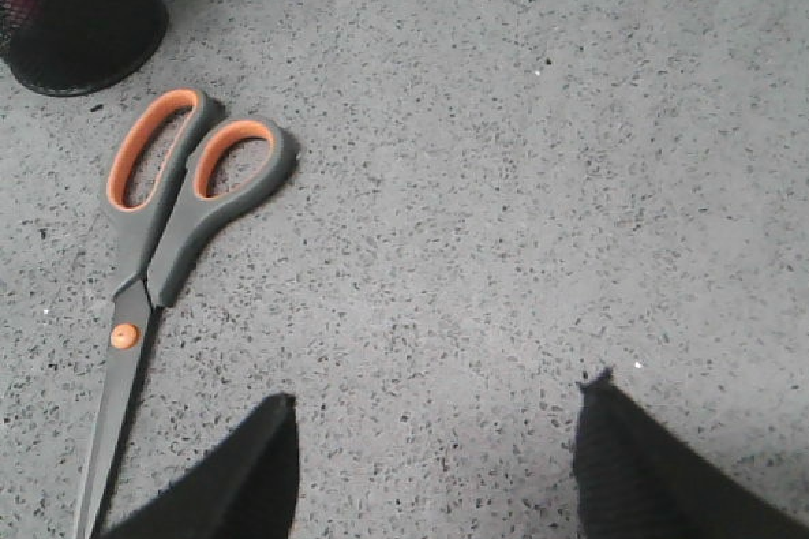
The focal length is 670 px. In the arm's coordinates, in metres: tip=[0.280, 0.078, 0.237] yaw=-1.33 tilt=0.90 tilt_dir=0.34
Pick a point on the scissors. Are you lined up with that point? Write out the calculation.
Scissors: pixel (165, 229)
Spot straight below the gripper: (492, 537)
Error right in the image ≈ -0.126 m
Error up in the image ≈ 0.121 m
Image right, in the arm's axes = (cos(yaw), sin(yaw)) = (cos(-1.33), sin(-1.33)) = (0.238, -0.971)
Image up, in the arm's axes = (-sin(yaw), cos(yaw)) = (0.971, 0.238)
Move = error right * image right + error up * image up = -0.126 * (0.238, -0.971) + 0.121 * (0.971, 0.238) = (0.088, 0.151) m
Target = tip + move = (0.280, 0.078) + (0.088, 0.151) = (0.368, 0.229) m
Length of the move = sqrt(0.088^2 + 0.151^2) = 0.175 m
Lined up (within 0.02 m)? 0.175 >= 0.02, so no
